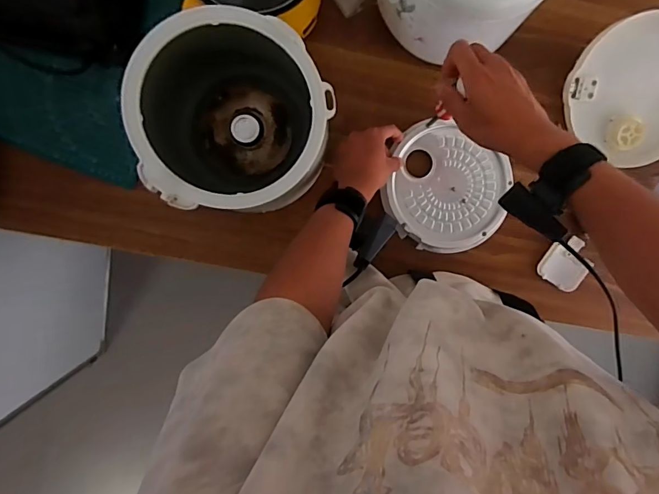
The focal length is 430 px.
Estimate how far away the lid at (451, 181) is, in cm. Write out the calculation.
Endpoints: (446, 120), (446, 253)
True size ~ 20.3 cm
Apparent size = 253 - 120 = 133 px
Depth = focal length * true size / apparent size = 430 * 20.3 / 133 = 65.6 cm
